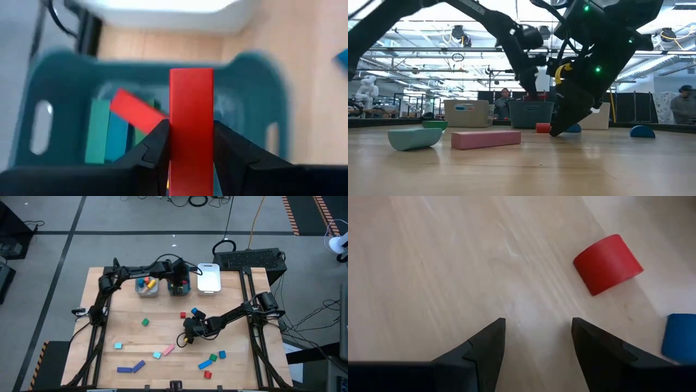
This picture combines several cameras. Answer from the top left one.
Which side would I find the teal tray seen at 60,76 on relative to my fingers, left or right?
left

How far apart are the jaw tips and the long red bar seen at 190,115 in cm? Digits only.
2.1

How far forward is the teal tray seen at 60,76, measured from the fingertips along where the gripper points in cm? Digits only.
6.6

up or down in the cam view to aim at the teal tray seen at 60,76
up

